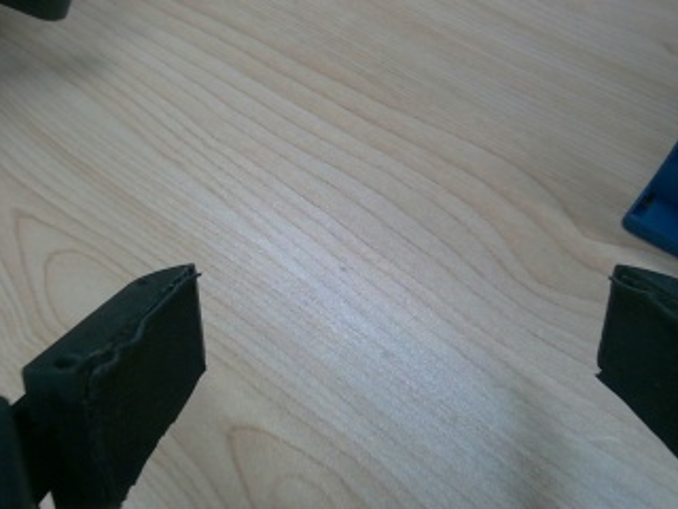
### does the spot at [448, 51] sit further than 40 cm away from the lens
No.

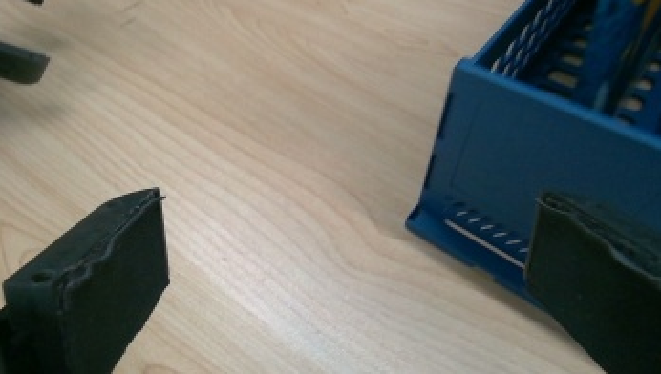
### does the spot at [585, 369] sit further than 30 cm away from the lens
No.

